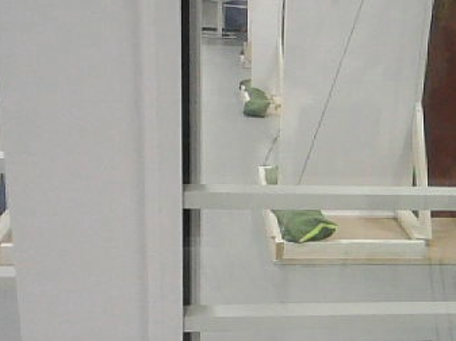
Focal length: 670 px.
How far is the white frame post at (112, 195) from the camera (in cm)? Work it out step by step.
Actual span ≈ 8.3 cm
Edge pixels: (8, 199), (181, 194)
Apparent span = √((181 − 8)² + (199 − 194)²) = 173 px
Depth = focal length × actual span / apparent span = 670 × 8.3 / 173 = 32.1 cm
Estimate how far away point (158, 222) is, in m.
0.332
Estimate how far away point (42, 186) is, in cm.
32.1
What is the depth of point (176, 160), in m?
0.322
